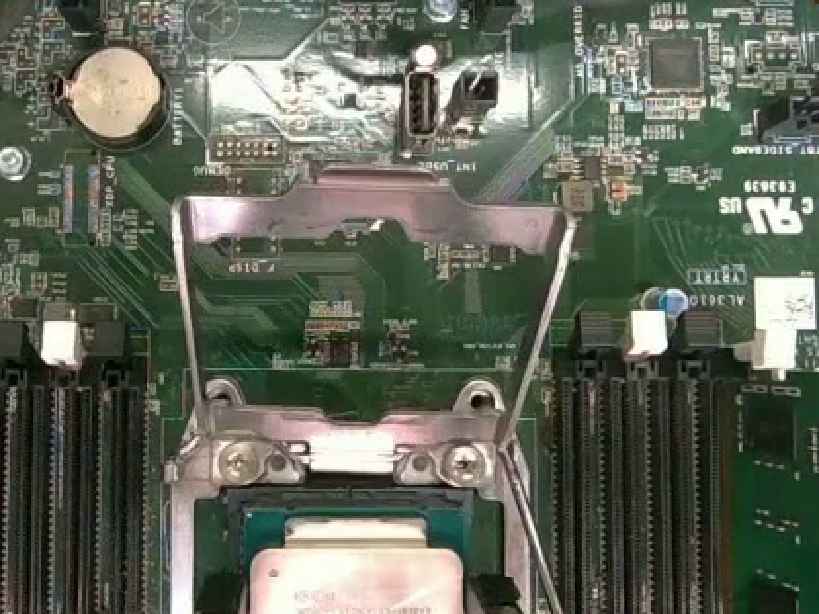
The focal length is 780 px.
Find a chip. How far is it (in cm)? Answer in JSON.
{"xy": [677, 55], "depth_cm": 17.0}
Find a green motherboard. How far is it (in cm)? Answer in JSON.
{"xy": [733, 139], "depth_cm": 16.8}
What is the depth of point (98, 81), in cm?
16.6
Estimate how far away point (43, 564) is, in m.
0.163
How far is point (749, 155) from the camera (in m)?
0.168
